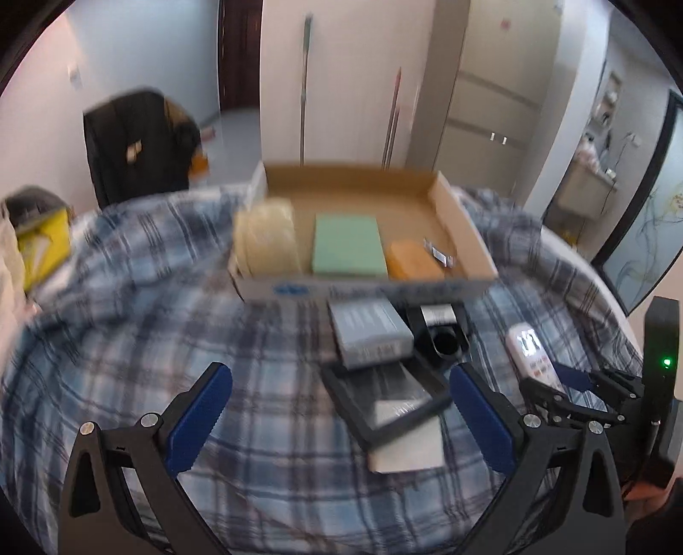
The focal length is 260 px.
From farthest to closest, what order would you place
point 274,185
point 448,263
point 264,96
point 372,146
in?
point 372,146
point 264,96
point 274,185
point 448,263

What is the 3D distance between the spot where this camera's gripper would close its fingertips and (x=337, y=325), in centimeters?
5.4

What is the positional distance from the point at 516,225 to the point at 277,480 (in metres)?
0.425

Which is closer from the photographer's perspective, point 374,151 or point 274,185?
point 274,185

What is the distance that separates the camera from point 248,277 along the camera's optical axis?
0.194 m

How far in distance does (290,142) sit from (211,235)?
1468 mm

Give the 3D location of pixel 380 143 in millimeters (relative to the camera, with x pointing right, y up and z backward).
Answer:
(249, 922, -1481)

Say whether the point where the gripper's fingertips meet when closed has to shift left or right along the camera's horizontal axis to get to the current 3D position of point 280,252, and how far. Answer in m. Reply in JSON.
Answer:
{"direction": "left", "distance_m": 0.044}

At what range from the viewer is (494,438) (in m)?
0.063

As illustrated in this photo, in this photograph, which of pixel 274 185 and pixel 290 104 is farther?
pixel 290 104

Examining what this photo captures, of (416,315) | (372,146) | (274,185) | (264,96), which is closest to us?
(416,315)

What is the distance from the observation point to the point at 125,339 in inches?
6.95

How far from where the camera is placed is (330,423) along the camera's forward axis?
0.166 metres

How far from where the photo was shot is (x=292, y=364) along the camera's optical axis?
19.2 centimetres

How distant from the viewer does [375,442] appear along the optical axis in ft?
0.433

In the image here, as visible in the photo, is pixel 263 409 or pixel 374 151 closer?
pixel 263 409

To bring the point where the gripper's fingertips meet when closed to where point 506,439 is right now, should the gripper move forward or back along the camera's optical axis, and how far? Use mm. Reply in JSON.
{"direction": "back", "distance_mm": 74}

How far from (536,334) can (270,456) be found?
0.264 m

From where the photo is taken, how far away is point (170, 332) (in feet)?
0.635

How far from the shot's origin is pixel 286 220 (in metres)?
0.188

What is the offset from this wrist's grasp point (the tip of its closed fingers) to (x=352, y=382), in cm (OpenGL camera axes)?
(0.9, -3.6, -5.9)

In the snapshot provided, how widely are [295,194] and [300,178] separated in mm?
22

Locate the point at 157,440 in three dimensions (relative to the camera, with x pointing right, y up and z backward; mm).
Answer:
(-54, -45, -53)

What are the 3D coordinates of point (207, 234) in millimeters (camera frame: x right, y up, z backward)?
(-152, 61, -265)

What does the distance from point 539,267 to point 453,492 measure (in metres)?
0.286

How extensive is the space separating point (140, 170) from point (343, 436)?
1.438 m

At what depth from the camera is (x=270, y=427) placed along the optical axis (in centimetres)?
16.0
